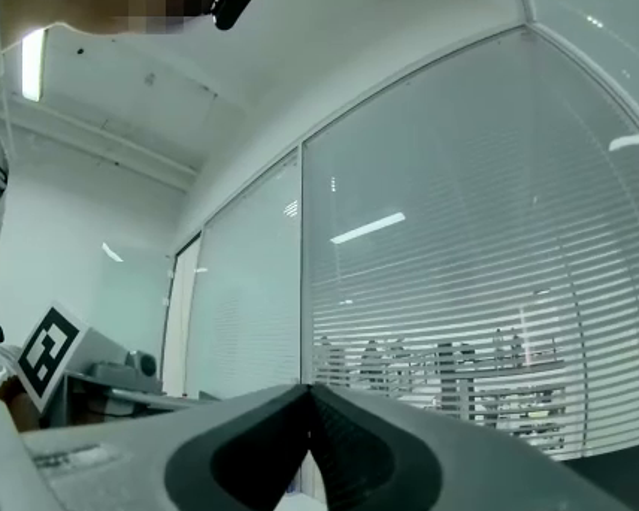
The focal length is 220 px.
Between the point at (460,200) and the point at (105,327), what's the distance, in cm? 280.0 centimetres
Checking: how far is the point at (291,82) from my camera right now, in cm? Its depth is about 162.1 centimetres.
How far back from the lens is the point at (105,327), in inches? 62.9 inches.
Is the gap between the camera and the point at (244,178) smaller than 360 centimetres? Yes
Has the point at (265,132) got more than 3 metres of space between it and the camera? No
